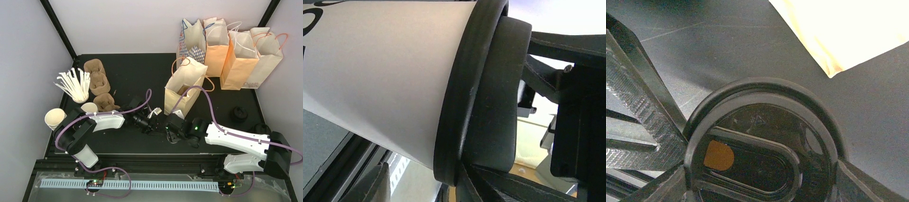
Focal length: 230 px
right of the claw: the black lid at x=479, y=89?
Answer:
Yes
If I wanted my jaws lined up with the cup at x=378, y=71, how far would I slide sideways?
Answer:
0.016 m left, more or less.
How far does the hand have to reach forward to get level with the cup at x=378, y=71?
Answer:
Still 0.010 m.
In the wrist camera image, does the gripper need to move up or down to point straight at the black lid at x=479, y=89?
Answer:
The gripper should go up.
